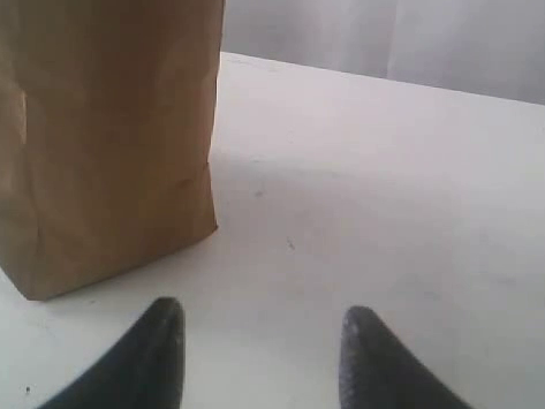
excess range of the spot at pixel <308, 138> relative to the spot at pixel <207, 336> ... 217 mm
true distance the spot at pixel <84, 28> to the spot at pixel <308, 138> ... 318 mm
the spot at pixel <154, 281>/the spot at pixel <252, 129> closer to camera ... The spot at pixel <154, 281>
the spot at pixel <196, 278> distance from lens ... 384 mm
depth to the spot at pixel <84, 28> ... 268 mm
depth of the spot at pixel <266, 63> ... 716 mm
